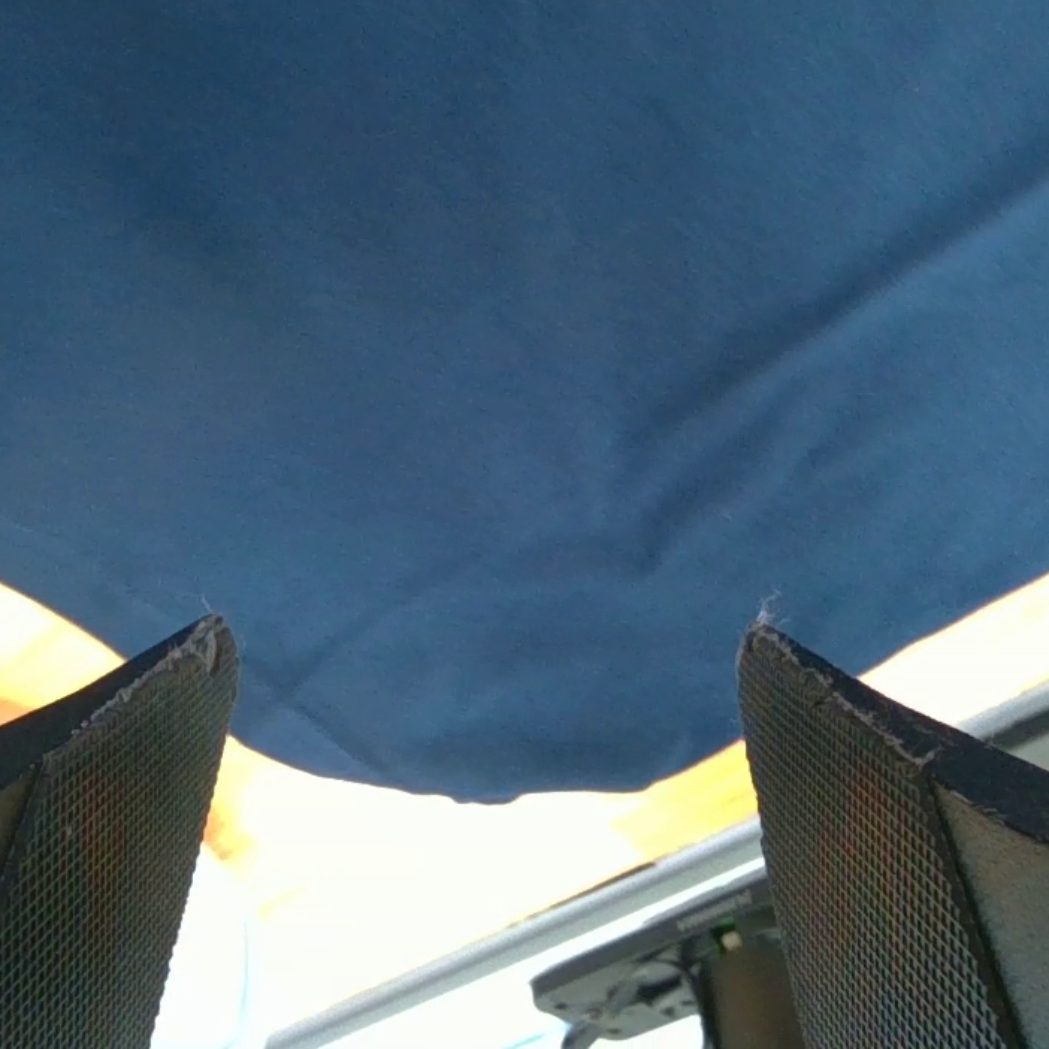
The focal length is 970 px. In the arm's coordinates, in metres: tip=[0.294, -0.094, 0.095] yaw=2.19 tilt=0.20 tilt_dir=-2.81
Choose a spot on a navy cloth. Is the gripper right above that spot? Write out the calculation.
Navy cloth: at (463, 322)
Going straight down, the gripper lands at: (464, 356)
Gap right in the picture ≈ 0.000 m
Gap up in the picture ≈ 0.009 m
Picture right, in the arm's axes = (cos(yaw), sin(yaw)) = (cos(2.19), sin(2.19)) = (-0.580, 0.814)
Picture up, in the arm's axes = (-sin(yaw), cos(yaw)) = (-0.814, -0.580)
Move = gap right · picture right + gap up · picture up = 0.000 · (-0.580, 0.814) + 0.009 · (-0.814, -0.580) = (-0.007, -0.005) m
Target = tip + move = (0.294, -0.094) + (-0.007, -0.005) = (0.287, -0.099) m
Length of the move = √((-0.007)² + (-0.005)²) = 0.009 m
Lined up (within 0.02 m)? 0.009 < 0.02, so yes
